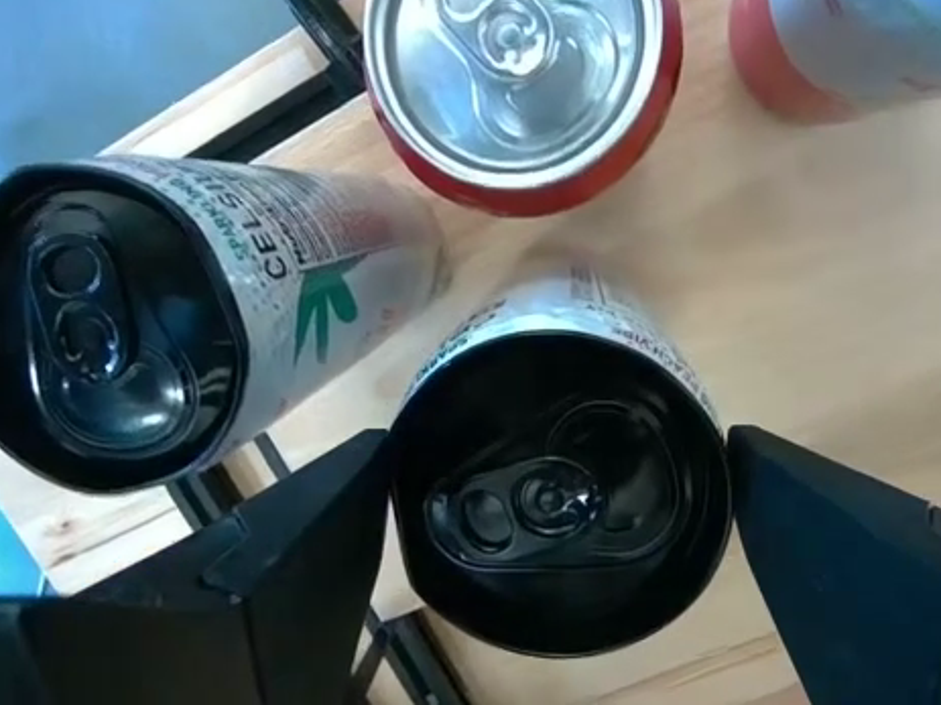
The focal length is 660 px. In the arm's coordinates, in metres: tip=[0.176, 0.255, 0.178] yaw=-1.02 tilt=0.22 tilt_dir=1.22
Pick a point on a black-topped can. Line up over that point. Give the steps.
Black-topped can: pixel (561, 490)
Spot straight below the gripper: (565, 460)
Gap right in the image ≈ 0.000 m
Gap up in the image ≈ -0.002 m
Image right, in the arm's axes = (cos(yaw), sin(yaw)) = (cos(-1.02), sin(-1.02)) = (0.523, -0.852)
Image up, in the arm's axes = (-sin(yaw), cos(yaw)) = (0.852, 0.523)
Move = gap right * image right + gap up * image up = 0.000 * (0.523, -0.852) + (-0.002) * (0.852, 0.523) = (-0.002, -0.001) m
Target = tip + move = (0.176, 0.255) + (-0.002, -0.001) = (0.174, 0.254) m
Distance to move = sqrt((-0.002)^2 + (-0.001)^2) = 0.002 m
Lined up before moving (within 0.02 m)? 0.002 < 0.02, so yes
